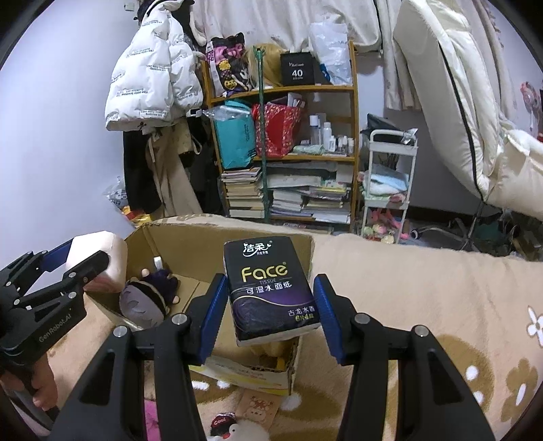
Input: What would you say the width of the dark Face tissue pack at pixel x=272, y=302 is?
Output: 0.044 meters
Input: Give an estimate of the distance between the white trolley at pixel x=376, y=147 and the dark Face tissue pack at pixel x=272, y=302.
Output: 0.736 meters
